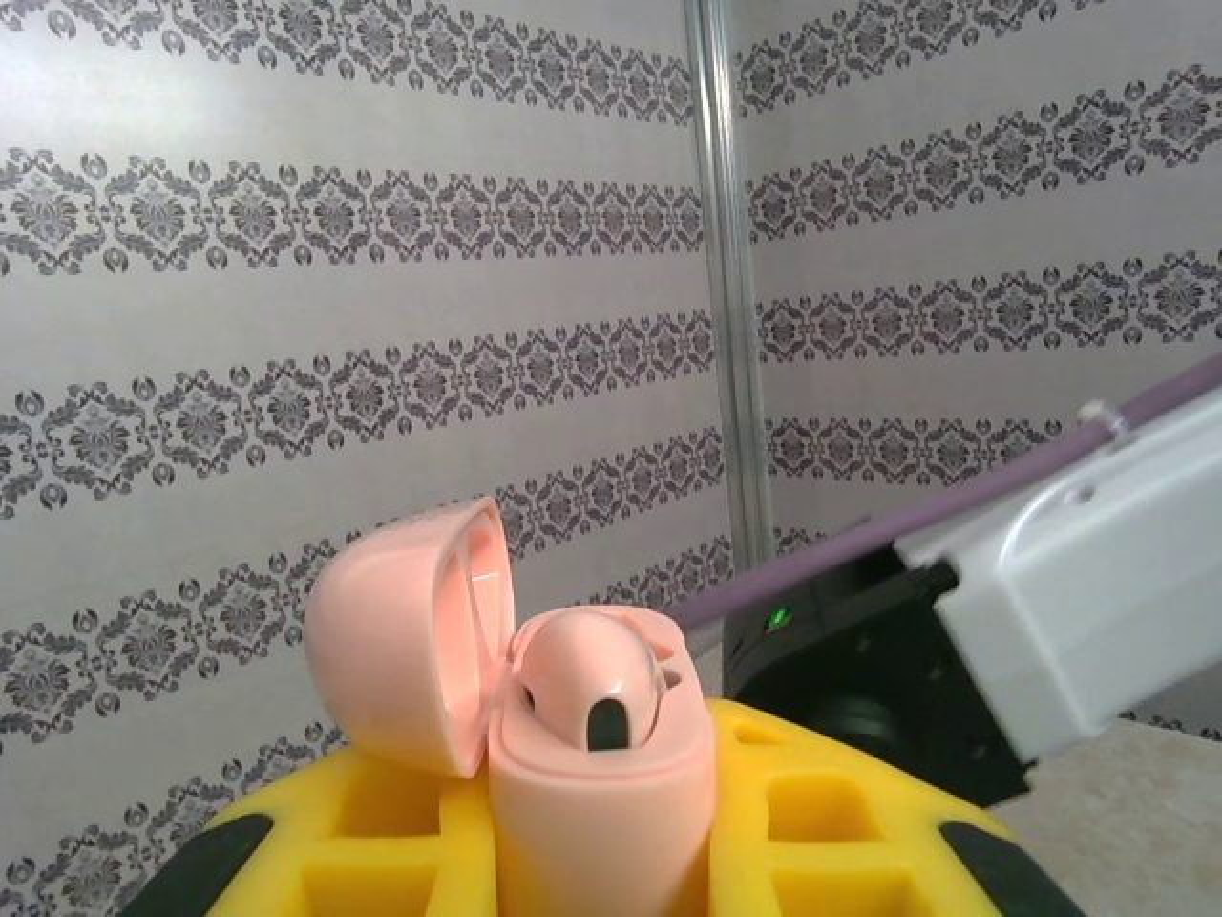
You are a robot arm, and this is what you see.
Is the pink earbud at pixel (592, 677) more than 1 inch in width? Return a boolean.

false

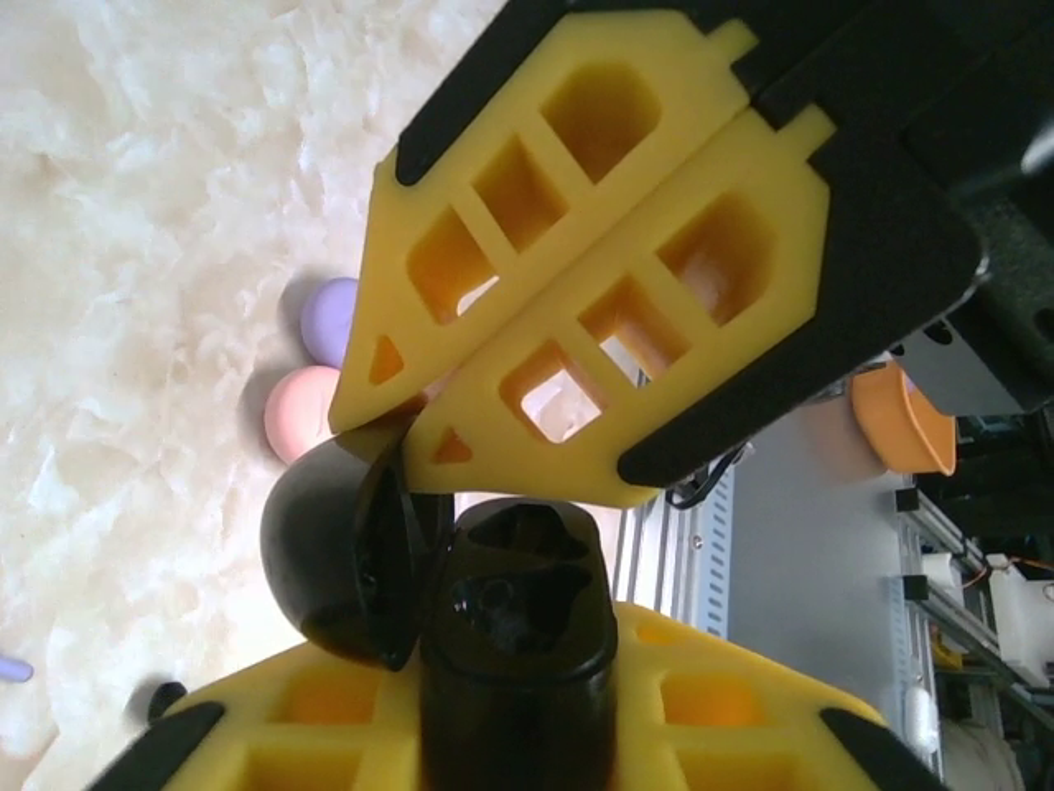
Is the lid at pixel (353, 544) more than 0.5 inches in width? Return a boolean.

true

